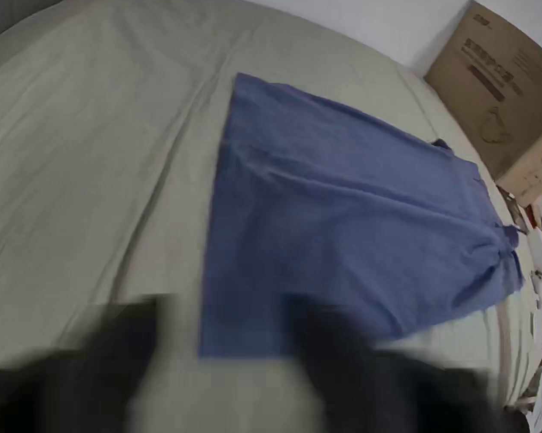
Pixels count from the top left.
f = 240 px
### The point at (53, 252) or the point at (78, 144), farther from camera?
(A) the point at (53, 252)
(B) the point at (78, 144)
B

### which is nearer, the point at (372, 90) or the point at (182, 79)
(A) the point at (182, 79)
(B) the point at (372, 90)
A

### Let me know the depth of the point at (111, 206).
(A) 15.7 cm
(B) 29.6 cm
A

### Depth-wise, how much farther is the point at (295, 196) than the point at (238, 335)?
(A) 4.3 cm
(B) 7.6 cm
B

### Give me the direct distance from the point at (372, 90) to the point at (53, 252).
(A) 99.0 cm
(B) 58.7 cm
B

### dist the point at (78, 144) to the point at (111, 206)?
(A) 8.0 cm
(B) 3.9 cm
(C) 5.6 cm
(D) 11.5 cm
A

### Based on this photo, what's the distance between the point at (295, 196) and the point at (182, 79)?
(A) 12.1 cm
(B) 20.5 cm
B

